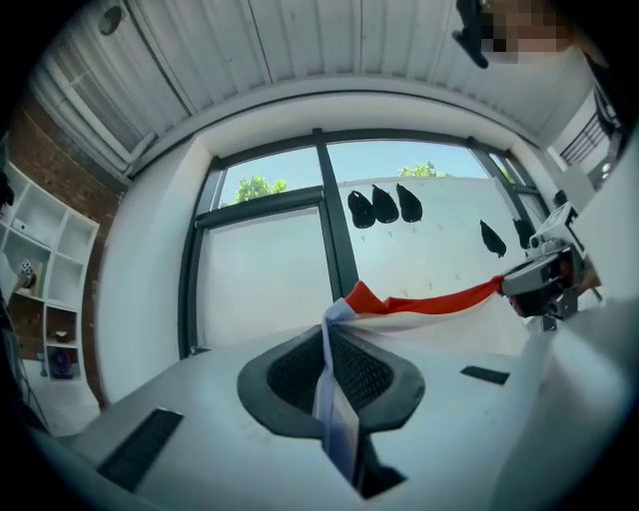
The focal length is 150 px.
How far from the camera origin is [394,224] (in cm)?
78.3

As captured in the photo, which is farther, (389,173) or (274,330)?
(389,173)

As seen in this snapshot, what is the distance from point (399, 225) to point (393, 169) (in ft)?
1.531

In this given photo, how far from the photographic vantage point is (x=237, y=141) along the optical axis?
3.132 feet

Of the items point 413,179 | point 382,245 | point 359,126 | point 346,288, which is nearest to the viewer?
point 346,288

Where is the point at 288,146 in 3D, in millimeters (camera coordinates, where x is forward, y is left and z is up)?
(1032, 283, 848)

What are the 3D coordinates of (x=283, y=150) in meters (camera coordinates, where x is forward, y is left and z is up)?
(1.034, 0.321, 0.814)

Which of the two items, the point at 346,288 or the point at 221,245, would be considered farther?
the point at 221,245

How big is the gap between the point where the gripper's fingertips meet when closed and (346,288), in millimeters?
503

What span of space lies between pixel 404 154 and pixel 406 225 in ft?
2.230

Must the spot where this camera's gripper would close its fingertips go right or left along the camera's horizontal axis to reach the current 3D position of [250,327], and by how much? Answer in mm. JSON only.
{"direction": "left", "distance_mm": 353}

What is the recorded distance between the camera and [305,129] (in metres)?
0.990

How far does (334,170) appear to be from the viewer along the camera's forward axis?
95.0cm

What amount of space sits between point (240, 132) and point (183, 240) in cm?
90.0

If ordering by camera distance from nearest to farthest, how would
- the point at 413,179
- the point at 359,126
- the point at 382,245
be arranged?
the point at 382,245 → the point at 413,179 → the point at 359,126

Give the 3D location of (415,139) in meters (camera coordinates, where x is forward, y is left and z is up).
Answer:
(1.017, -0.815, 1.007)

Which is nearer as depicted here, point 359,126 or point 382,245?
point 382,245

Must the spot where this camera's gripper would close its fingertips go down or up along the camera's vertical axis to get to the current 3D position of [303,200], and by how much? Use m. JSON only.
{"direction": "up", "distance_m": 0.339}

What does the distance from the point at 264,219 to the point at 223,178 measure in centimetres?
70.6

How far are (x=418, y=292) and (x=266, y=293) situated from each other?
74.0 centimetres

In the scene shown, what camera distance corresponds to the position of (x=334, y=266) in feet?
2.115

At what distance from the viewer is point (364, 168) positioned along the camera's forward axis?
0.941m

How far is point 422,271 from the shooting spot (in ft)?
2.256

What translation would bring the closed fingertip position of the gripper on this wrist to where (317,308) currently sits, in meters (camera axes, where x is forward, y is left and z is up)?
(0.522, 0.037, -0.192)

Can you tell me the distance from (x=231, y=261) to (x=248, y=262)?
0.112m

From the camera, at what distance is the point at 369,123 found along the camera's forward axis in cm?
97.8

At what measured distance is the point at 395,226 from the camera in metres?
0.778
